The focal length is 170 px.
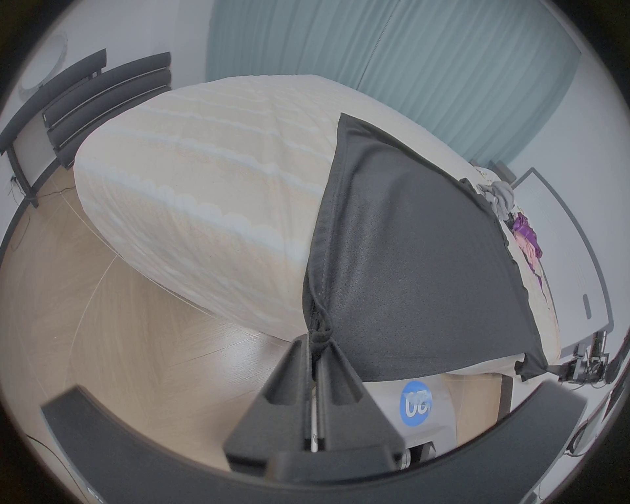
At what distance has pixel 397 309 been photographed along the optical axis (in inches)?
5.77

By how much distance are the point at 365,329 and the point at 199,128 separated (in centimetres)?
31.7

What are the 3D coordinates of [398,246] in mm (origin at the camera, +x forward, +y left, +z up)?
(181, -94, 6)

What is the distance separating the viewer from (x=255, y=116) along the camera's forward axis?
0.229m

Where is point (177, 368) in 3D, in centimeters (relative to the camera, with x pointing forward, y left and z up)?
(33.3, 38.3, -32.4)

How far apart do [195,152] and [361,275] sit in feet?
0.737

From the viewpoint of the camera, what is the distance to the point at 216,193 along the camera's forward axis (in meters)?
0.140

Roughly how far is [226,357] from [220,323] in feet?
0.329

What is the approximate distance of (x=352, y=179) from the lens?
0.662ft

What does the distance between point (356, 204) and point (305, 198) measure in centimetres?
5.8

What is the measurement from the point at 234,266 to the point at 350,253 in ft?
0.352

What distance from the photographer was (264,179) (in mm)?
162

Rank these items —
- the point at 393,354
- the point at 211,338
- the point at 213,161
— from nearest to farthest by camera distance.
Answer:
the point at 393,354 → the point at 213,161 → the point at 211,338

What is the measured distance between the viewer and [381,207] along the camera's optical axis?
0.196 m

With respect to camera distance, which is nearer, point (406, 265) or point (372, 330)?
point (372, 330)

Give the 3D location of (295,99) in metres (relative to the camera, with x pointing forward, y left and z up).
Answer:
(0.338, 0.050, 0.384)

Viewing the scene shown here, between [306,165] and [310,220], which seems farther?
[306,165]

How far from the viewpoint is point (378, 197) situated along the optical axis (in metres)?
0.202

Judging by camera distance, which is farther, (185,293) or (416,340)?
(185,293)

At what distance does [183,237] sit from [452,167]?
2.771 feet

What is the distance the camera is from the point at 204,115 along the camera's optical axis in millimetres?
198

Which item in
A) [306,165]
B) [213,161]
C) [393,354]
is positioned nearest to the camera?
[393,354]

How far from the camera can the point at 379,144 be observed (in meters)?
0.281
